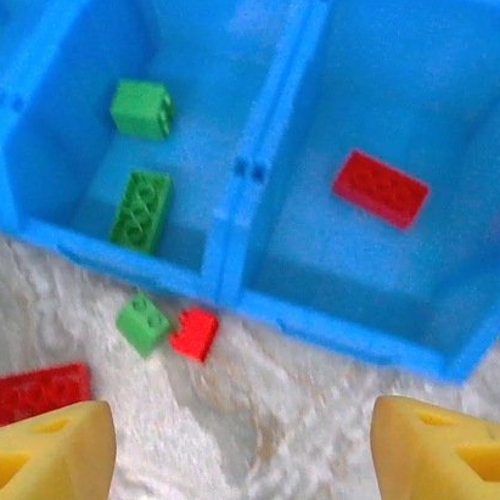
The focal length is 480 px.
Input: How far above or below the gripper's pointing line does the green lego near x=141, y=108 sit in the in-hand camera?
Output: Move 0.008 m up.
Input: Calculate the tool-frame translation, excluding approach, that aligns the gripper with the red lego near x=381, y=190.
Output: The alignment correction needed for the red lego near x=381, y=190 in gripper coordinates is 0.106 m to the right and 0.043 m down.
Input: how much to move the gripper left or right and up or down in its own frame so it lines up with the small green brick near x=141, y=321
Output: Move 0.066 m to the left and 0.113 m down.
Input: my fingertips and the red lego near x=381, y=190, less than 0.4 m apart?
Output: yes
